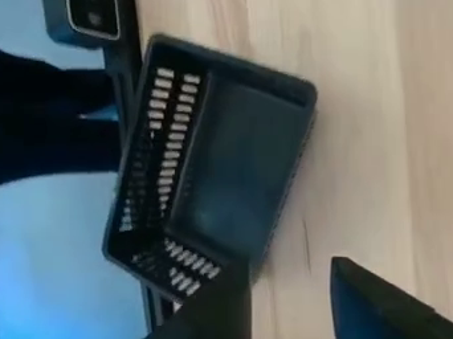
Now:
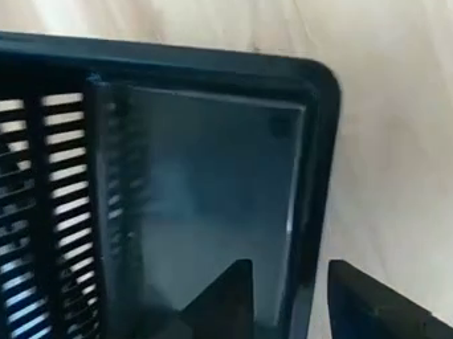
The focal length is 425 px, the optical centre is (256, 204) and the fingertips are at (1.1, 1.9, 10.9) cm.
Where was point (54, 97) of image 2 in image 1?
[189, 75]
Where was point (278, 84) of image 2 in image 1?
[295, 94]
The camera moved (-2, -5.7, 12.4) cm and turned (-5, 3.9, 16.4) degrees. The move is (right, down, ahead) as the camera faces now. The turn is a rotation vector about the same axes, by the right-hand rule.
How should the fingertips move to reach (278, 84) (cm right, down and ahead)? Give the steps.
In image 1: (295, 94)
Lens distortion: small
Without the rotation = (295, 94) rotated by (5, -3.9, -16.4) degrees = (228, 51)
Shift in x = 228 - 278 = -50 px
Pixels from centre = 228 - 256 = -28 px
Depth = (focal length * move right - pixels from centre * move ahead) / shift = (425 * (-2) - (-28) * 12.4) / (-50) = (-850 - (-347.2)) / (-50) = -502.8 / (-50) = 10.1 cm
Right of the camera = (x - centre x) * depth / focal length = (278 - 256) * 10.1 / 425 = 0.5 cm
Down from the camera = (y - centre y) * depth / focal length = (84 - 204) * 10.1 / 425 = -2.9 cm
Offset = (right, down, depth) - fingertips = (0.5, -2.9, 10.1) - (1.1, 1.9, 10.9) = (-0.6, -4.8, -0.8) cm
Between the fingers? no
